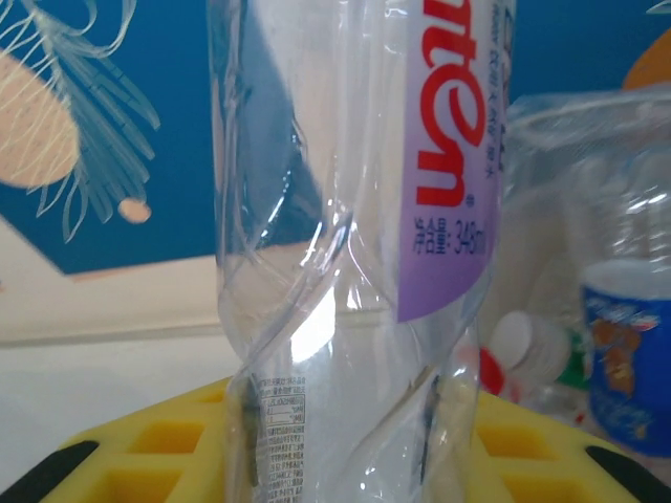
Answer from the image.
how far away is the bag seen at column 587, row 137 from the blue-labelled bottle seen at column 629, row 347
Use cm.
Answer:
15.3
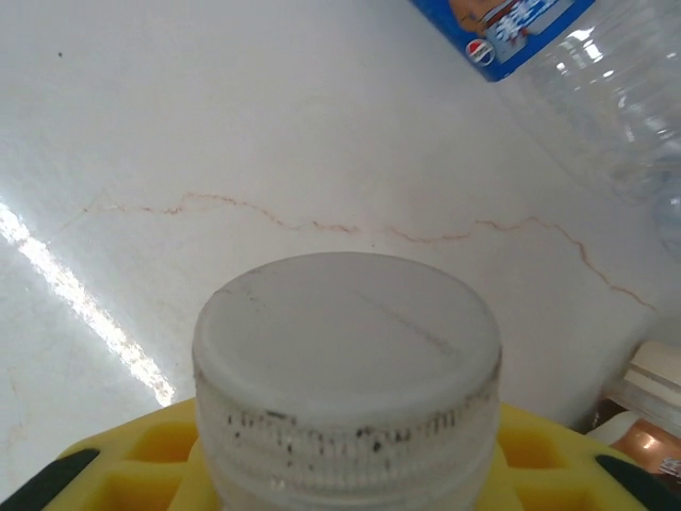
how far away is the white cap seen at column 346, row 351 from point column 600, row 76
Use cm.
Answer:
14.3
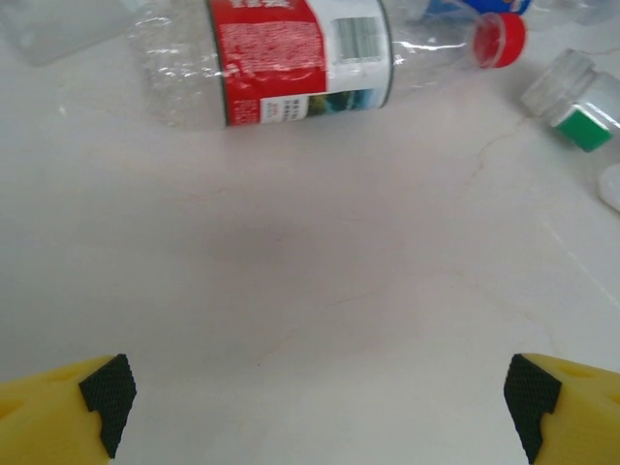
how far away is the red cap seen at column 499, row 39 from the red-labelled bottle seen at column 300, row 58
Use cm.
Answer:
13.1
